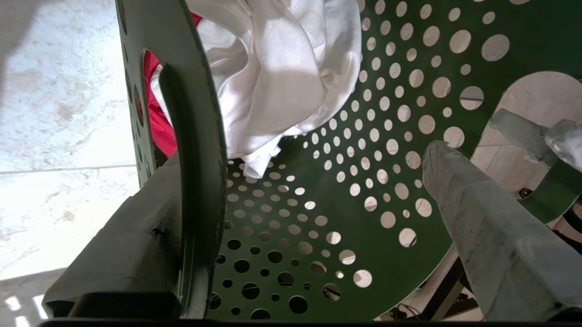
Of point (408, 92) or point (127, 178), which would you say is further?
point (127, 178)

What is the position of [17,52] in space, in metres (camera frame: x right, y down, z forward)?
(-0.304, -0.127, 0.328)

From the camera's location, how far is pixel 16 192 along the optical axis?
40.0cm

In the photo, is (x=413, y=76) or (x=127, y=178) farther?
(x=127, y=178)

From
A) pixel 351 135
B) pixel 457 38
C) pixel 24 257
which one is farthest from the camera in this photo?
pixel 24 257

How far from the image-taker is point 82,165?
420 mm

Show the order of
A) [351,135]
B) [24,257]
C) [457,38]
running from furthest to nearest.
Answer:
[24,257] > [351,135] > [457,38]

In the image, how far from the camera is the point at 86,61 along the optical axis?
0.36 metres

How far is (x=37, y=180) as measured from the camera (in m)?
0.40

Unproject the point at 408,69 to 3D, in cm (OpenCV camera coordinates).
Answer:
(10.4, -8.6, 26.0)

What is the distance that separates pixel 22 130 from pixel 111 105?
0.342 feet

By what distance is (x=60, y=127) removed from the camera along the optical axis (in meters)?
0.38

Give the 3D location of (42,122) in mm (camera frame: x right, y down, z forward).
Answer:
(-314, -56, 372)

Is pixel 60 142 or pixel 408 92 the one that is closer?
pixel 408 92

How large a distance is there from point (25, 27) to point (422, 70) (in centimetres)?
41.2

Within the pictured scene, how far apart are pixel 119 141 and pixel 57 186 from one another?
10.8cm

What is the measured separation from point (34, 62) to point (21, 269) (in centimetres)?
32.9

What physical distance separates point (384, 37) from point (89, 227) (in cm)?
50.4

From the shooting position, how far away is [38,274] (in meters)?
0.48

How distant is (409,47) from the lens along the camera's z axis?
0.843 feet

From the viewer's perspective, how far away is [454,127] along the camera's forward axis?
8.93 inches

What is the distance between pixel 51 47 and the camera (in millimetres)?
338

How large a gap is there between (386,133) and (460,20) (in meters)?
0.11
